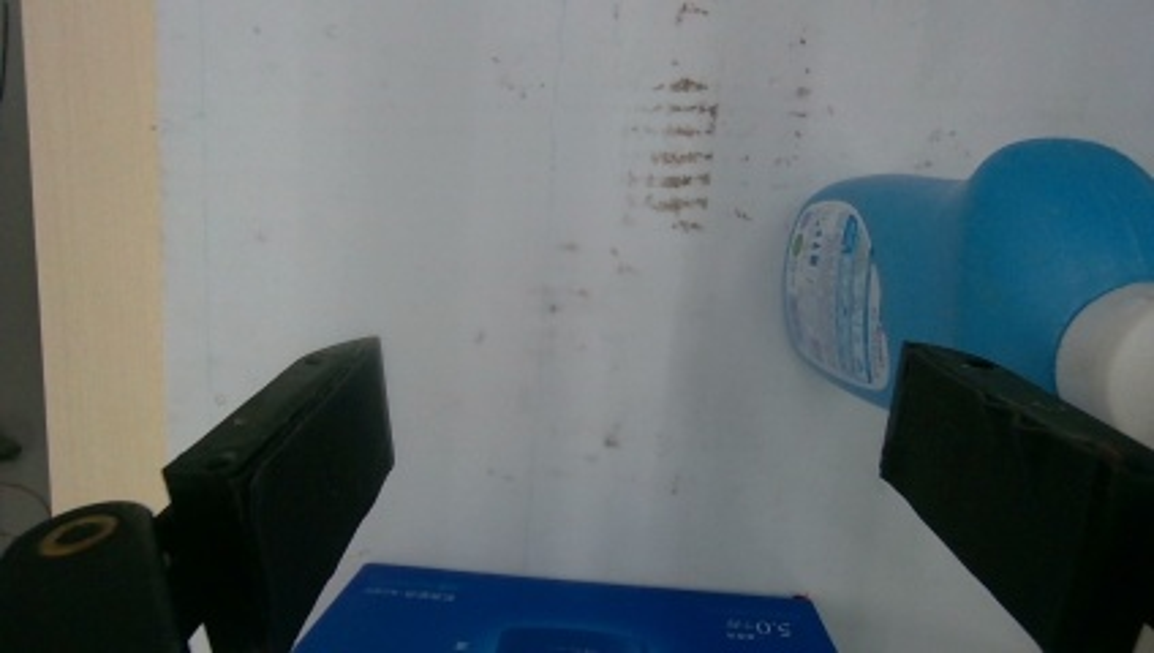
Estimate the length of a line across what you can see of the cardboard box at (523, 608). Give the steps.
True size ≈ 24.6 cm
Endpoints: (330, 608), (815, 608)
Size in pixels = 815 − 330 = 485 px
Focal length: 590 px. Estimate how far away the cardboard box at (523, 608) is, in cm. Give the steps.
Distance = focal length × true size ÷ size in pixels = 590 × 24.6 ÷ 485 = 29.9 cm
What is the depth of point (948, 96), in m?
0.274
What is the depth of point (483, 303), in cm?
30.2
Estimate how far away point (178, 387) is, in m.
0.319
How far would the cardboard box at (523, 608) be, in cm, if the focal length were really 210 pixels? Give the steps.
Distance = focal length × true size ÷ size in pixels = 210 × 24.6 ÷ 485 = 10.7 cm
